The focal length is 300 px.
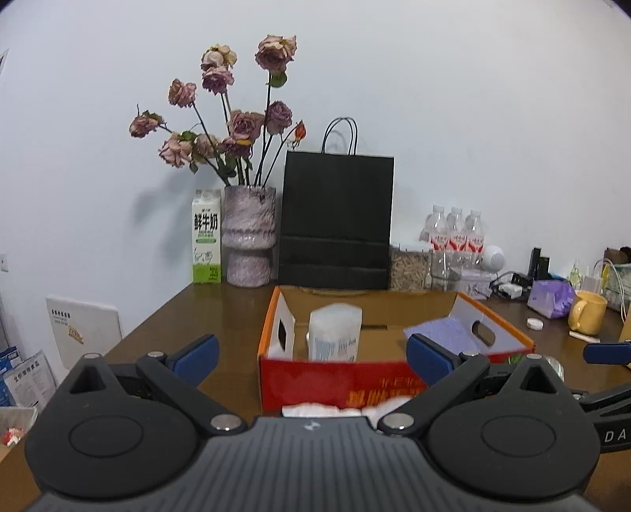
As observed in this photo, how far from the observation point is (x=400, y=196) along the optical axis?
759mm

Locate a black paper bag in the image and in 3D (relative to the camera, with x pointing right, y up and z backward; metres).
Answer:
(335, 221), at (0.051, 0.096, -0.666)

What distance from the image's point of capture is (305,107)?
707 millimetres

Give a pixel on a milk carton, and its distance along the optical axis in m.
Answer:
[206, 236], 0.683 m

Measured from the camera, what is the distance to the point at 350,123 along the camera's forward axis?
709 millimetres

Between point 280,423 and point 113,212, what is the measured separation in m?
0.961

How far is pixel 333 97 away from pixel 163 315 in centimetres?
67.0

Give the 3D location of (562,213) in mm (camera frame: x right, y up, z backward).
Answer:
(891, 177, -758)

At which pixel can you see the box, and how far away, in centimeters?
(343, 382), 26.4 centimeters

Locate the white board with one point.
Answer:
(83, 331)

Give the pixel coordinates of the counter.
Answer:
[221,315]

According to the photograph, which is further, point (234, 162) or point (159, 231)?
point (159, 231)

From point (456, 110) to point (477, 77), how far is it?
16.3cm

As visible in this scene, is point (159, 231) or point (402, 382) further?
point (159, 231)

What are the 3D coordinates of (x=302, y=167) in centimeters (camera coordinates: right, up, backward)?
(-2.5, 21.8, -64.7)

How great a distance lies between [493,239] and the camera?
781 millimetres

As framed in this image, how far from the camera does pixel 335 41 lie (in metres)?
0.661

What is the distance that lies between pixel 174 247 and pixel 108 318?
394mm

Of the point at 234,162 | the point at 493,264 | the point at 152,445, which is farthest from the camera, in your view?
the point at 493,264

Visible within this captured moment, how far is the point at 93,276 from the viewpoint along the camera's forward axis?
80.8 centimetres

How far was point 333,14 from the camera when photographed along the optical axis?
637 mm

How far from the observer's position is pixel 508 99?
68.1 centimetres
